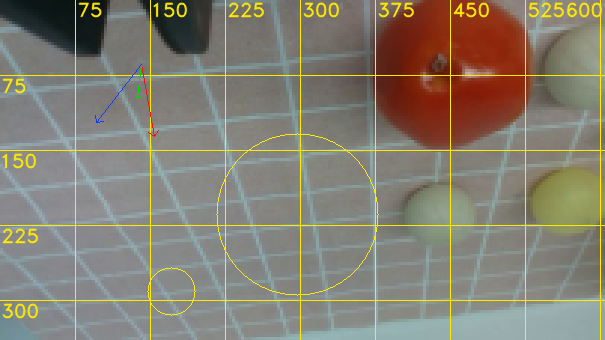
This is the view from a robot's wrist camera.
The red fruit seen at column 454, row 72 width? About 7.7 cm
